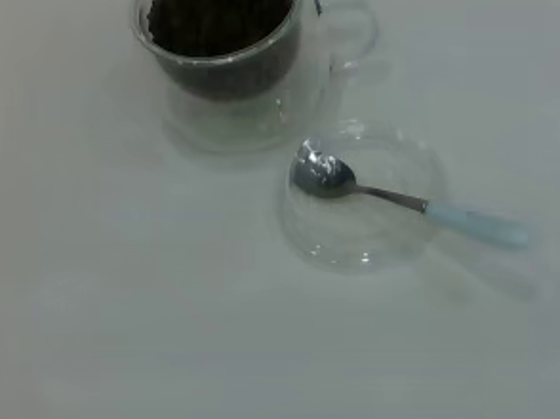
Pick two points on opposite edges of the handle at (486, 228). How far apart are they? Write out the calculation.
Real size: about 5.3 cm
Endpoints: (426, 214), (527, 239)
Size in pixels = sqrt((527 - 426)^2 + (239 - 214)^2) = 104 px
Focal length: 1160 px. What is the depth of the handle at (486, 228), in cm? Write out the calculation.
Distance from the camera = focal length * real size / size in pixels = 1160 * 5.3 / 104 = 59.1 cm
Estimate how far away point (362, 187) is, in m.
0.586
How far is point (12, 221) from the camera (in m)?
0.602
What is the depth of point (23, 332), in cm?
56.5
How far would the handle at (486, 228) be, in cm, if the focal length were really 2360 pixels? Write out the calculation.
Distance from the camera = focal length * real size / size in pixels = 2360 * 5.3 / 104 = 120.3 cm
